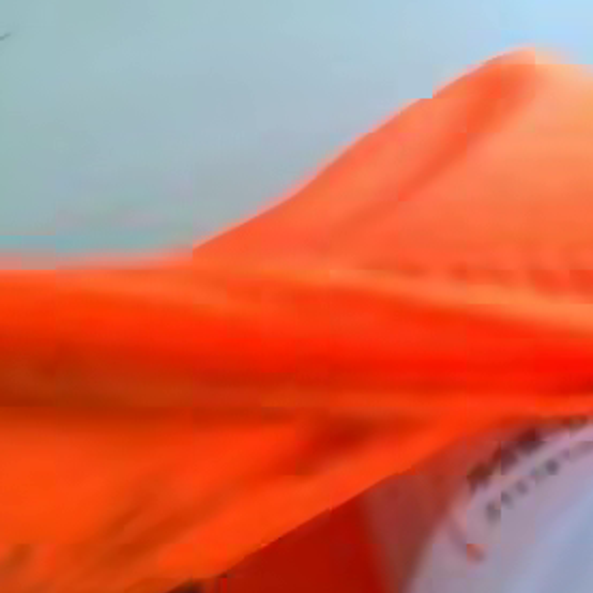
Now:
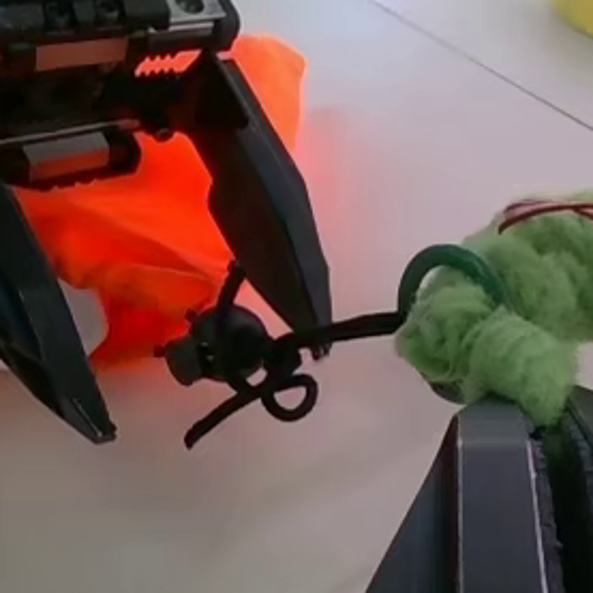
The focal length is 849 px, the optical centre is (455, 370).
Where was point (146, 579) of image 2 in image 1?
out of view
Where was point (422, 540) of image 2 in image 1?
on the gripper
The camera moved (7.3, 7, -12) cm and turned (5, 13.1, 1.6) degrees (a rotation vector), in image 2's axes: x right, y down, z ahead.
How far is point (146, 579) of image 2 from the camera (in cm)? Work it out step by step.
Match in image 1: out of view, so can't triangulate
Depth: about 17.5 cm
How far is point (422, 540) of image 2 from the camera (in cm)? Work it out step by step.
Match in image 1: it moves with the camera, so can't triangulate
Depth: about 7.0 cm
